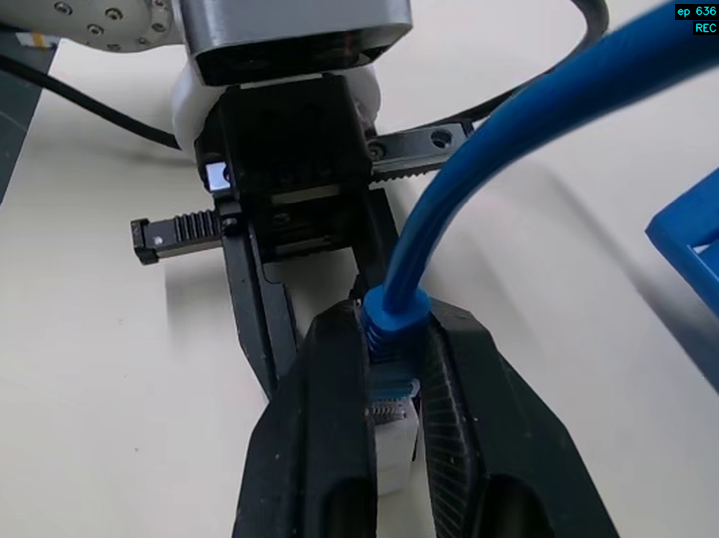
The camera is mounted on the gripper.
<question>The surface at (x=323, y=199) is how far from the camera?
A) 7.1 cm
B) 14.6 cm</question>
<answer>B</answer>
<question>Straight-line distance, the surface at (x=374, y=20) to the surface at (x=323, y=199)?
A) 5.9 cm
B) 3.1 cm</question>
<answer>A</answer>
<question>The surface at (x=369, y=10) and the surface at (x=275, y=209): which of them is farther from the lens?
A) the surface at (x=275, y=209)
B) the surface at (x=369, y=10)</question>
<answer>A</answer>
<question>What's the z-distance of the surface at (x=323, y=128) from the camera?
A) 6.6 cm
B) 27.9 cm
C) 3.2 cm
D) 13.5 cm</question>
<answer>D</answer>
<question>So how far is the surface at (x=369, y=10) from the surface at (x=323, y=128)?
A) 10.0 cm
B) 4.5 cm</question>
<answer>B</answer>
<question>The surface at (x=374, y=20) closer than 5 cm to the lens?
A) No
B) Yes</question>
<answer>A</answer>
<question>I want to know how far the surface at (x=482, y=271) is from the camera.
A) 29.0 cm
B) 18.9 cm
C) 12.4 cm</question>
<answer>B</answer>
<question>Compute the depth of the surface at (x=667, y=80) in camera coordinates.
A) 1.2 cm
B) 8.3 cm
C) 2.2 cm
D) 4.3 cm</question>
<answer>D</answer>
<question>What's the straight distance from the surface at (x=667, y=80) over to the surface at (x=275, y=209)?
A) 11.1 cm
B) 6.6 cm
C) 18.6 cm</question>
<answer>A</answer>
